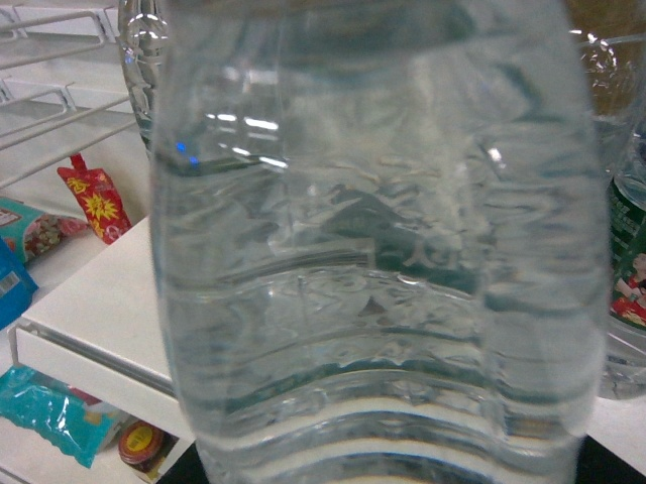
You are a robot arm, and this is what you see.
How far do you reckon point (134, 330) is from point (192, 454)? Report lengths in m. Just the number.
0.236
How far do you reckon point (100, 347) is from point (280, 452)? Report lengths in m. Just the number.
0.250
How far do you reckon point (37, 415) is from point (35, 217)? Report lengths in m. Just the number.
0.382
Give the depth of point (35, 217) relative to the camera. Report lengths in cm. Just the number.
70.3
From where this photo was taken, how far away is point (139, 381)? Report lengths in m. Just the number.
0.256
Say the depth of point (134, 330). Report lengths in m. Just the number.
0.288
